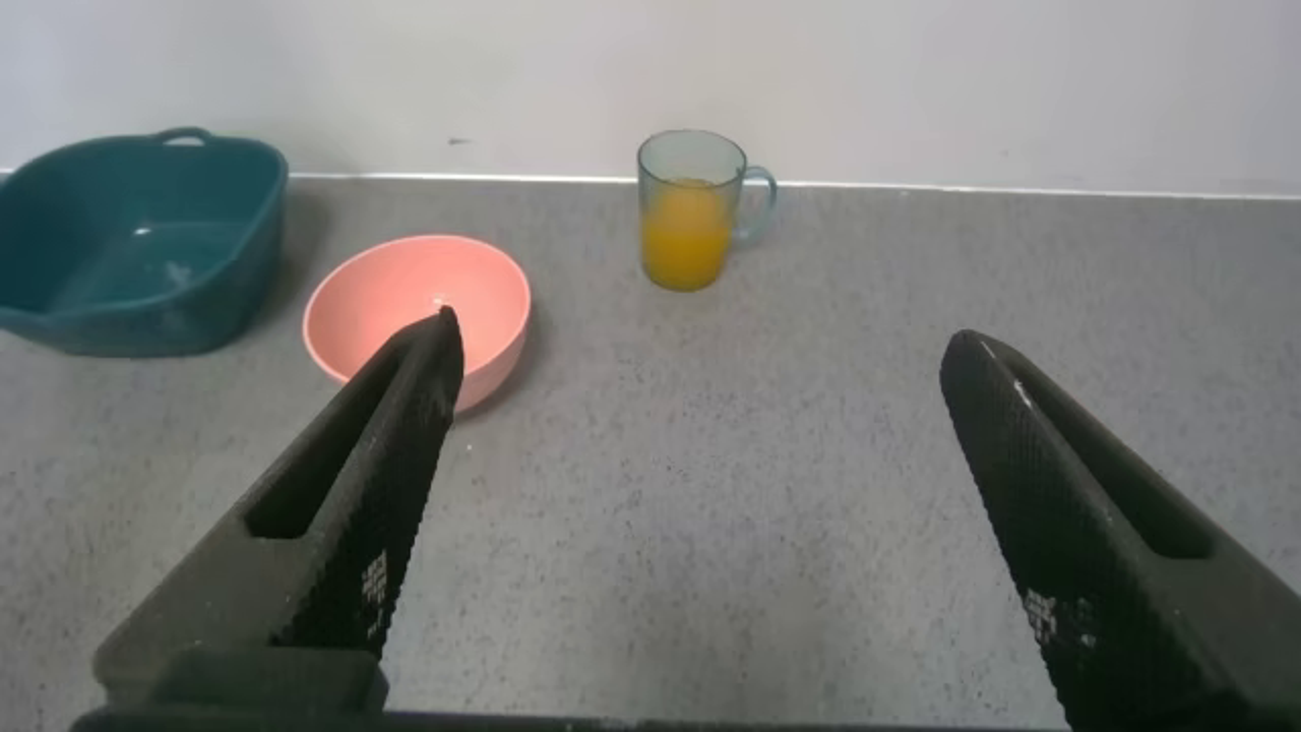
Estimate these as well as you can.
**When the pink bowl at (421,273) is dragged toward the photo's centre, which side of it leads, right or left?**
right

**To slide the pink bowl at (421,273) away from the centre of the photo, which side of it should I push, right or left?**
right

